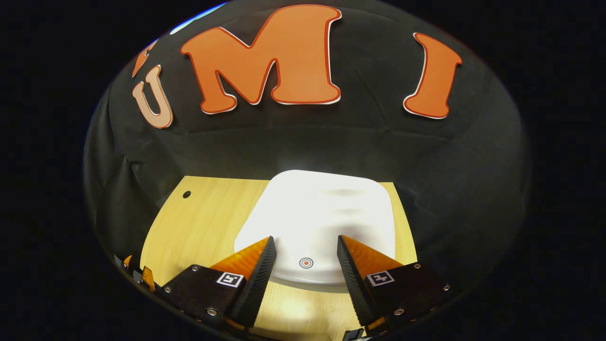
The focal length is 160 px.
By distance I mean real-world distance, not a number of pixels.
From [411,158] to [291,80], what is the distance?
1.343 ft

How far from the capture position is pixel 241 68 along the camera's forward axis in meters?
0.210

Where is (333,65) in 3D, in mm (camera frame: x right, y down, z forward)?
(52, -226, 206)

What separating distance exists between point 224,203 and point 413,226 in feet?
2.733

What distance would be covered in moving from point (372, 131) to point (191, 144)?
22.37 inches

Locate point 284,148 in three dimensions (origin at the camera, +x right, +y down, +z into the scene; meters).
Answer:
(-0.056, -0.086, 0.415)

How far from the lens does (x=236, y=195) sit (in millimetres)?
539

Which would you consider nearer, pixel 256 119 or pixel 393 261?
pixel 393 261

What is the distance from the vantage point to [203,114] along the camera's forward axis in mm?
315

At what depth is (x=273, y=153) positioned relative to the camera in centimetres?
43.7

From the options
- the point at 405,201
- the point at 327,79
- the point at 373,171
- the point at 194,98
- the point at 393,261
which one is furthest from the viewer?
the point at 405,201

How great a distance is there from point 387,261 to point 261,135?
1.285ft

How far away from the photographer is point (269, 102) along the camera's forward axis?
28.9cm

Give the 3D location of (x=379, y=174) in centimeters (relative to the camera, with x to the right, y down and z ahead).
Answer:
(25.6, -0.5, 47.7)

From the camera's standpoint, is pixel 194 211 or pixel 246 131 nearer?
pixel 246 131

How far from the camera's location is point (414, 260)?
30.0 centimetres

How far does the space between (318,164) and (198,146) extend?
0.417 meters

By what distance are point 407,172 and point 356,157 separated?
0.218 metres

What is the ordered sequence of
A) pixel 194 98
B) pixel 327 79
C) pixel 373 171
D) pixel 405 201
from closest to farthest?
pixel 327 79
pixel 194 98
pixel 373 171
pixel 405 201

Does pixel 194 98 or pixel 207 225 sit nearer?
pixel 194 98

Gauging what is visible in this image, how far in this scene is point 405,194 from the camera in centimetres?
55.0

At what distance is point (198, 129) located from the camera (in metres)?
0.360

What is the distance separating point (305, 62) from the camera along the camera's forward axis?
0.661 feet
